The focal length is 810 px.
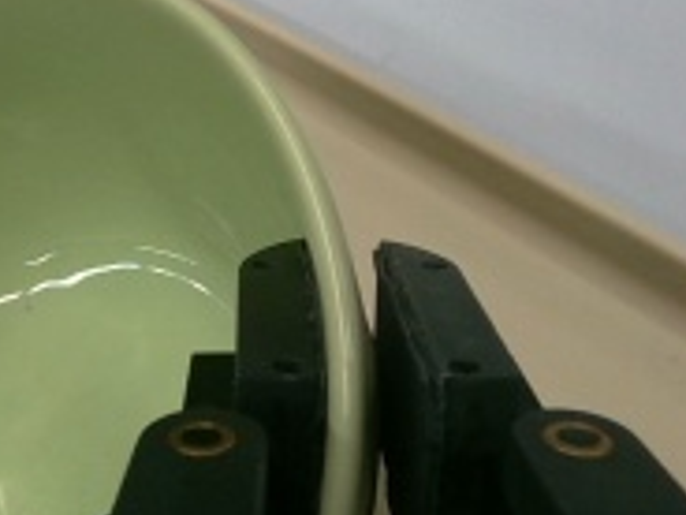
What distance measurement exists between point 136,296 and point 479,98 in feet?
0.271

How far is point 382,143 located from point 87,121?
7.2 cm

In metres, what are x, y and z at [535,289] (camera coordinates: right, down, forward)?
(0.034, 0.006, 0.147)

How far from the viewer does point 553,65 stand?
16.8 cm

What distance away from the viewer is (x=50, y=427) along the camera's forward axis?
0.125m

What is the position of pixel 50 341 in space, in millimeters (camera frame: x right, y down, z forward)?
(-48, 14, 129)

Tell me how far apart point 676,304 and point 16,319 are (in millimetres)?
110

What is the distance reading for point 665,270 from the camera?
0.138 metres

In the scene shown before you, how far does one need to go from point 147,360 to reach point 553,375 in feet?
0.222

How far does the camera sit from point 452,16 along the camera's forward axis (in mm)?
178

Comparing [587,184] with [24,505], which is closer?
[24,505]

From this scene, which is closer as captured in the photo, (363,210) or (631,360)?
(631,360)

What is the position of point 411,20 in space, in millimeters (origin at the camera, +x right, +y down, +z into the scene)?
(15, -52, 180)

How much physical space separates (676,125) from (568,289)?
0.040 meters

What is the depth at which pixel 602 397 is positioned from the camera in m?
0.137

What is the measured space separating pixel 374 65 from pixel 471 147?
0.121 feet

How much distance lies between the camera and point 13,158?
0.114 meters

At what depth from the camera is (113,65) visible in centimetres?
9.7

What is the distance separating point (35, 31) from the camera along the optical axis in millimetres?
98

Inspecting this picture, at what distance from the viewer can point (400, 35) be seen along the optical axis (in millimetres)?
179
